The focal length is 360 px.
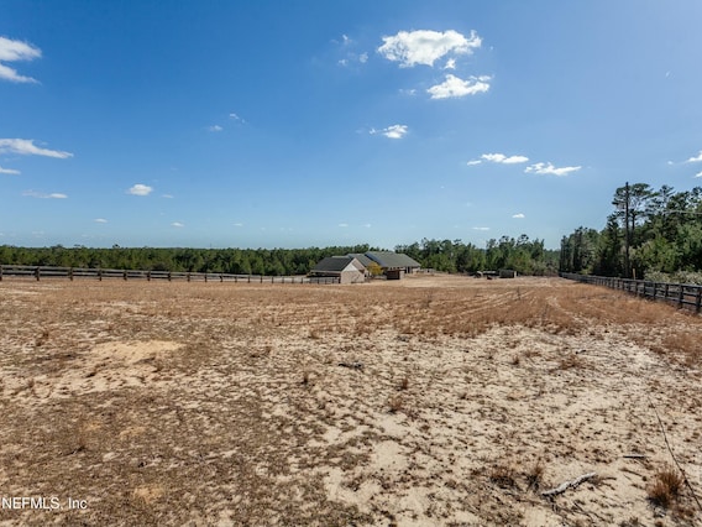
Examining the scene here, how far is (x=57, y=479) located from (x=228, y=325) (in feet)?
32.0

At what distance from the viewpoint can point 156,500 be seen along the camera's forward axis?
4045mm

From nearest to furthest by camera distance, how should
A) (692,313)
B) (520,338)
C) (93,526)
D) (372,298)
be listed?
1. (93,526)
2. (520,338)
3. (692,313)
4. (372,298)

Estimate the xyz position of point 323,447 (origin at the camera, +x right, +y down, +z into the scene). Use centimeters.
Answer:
(-42, 276, 535)

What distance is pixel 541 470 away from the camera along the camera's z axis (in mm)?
4805

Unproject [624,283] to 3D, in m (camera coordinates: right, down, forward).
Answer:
(24.74, 1.90, 32.57)

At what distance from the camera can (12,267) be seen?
2838cm

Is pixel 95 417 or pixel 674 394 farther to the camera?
pixel 674 394

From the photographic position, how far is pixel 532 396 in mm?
7510

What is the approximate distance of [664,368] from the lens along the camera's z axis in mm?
9310

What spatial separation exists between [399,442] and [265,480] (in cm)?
215

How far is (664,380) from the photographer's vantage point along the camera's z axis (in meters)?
8.38

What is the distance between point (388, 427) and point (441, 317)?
12.2m

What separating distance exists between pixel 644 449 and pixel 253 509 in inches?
225

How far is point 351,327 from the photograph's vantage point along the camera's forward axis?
14731 mm

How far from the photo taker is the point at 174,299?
68.2 feet

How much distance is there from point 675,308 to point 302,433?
73.2 feet

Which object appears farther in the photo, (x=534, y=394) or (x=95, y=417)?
(x=534, y=394)

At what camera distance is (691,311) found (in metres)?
17.9

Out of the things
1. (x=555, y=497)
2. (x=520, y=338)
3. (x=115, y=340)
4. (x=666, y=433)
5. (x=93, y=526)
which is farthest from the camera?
(x=520, y=338)

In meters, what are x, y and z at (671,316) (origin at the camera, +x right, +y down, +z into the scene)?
(14.83, 2.46, 16.68)

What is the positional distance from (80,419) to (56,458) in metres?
1.18

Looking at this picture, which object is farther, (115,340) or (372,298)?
(372,298)
